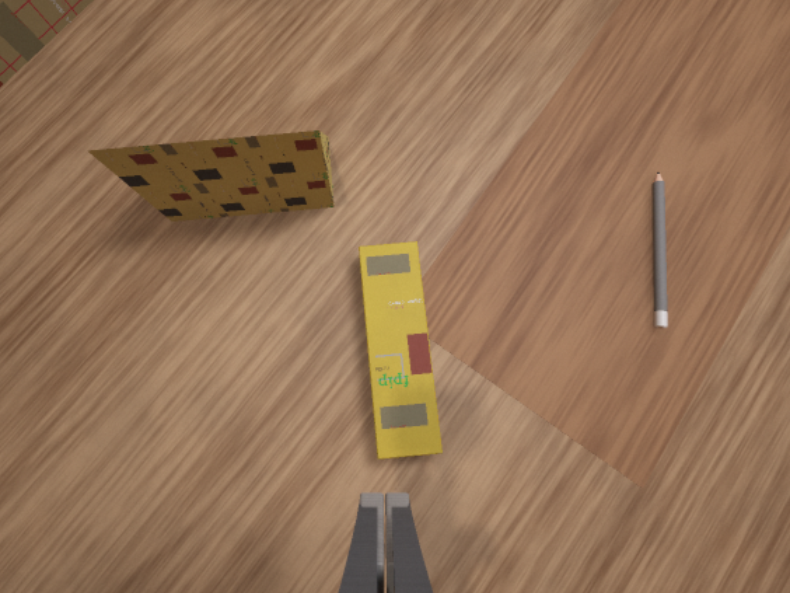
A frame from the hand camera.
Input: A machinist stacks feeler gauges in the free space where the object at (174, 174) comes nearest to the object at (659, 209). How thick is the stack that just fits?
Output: 280 millimeters
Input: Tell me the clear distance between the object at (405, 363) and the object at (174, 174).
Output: 51 millimeters
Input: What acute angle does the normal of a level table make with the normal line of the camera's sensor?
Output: 13 degrees
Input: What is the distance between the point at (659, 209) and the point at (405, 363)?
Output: 261 millimeters
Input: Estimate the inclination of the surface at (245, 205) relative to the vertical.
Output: 0 degrees
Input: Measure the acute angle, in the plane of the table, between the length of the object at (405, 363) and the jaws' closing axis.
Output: 85 degrees
